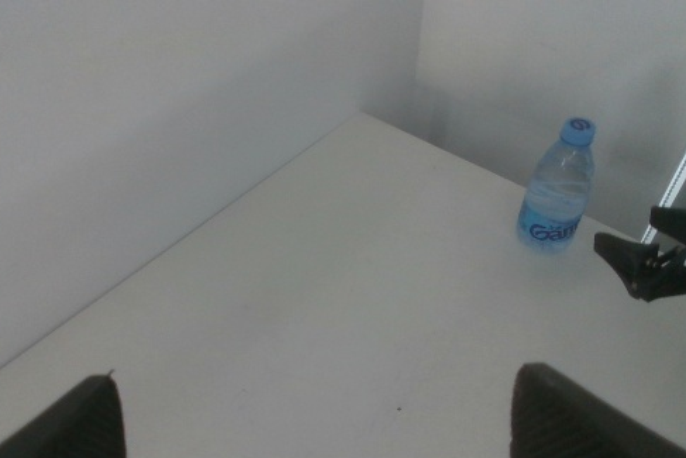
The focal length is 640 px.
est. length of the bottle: 151 mm
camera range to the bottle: 671 mm
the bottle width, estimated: 60 mm
